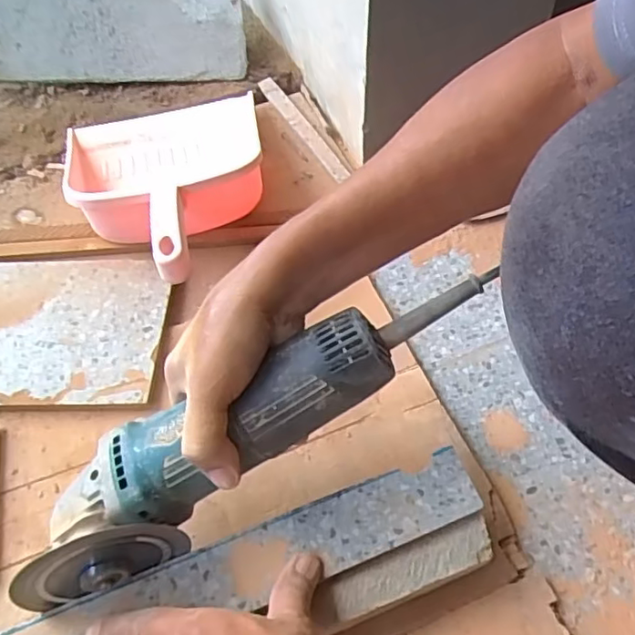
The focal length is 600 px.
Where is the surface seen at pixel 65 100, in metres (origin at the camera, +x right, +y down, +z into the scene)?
(-0.319, -0.274, 0.744)

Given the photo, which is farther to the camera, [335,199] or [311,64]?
[311,64]

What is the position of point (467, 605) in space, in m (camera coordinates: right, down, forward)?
(0.106, 0.202, 0.430)

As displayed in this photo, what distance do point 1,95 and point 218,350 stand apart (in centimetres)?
60.4

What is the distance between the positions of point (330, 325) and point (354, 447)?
0.503 feet

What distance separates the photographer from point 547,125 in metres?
0.342

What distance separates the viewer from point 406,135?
367 millimetres

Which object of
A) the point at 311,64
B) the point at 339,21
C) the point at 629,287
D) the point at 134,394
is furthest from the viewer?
the point at 311,64

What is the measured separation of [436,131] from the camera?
356 mm

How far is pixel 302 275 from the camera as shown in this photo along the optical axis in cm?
37.1

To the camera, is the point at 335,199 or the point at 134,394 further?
the point at 134,394

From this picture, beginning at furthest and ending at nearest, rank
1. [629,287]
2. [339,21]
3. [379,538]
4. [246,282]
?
[339,21]
[379,538]
[246,282]
[629,287]

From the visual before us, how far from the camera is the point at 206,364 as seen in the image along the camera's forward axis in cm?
35.9

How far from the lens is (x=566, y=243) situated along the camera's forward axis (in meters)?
0.170

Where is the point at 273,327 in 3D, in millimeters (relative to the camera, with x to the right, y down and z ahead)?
(-27, 6, 378)

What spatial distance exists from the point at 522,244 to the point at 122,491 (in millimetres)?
295

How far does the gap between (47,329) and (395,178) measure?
0.373 metres

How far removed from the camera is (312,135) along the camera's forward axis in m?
0.687

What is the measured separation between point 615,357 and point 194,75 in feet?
2.291

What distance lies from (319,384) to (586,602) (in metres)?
0.257

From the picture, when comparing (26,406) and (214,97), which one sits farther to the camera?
(214,97)

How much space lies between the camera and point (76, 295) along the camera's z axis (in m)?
0.582

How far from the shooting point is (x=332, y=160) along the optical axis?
2.189 feet
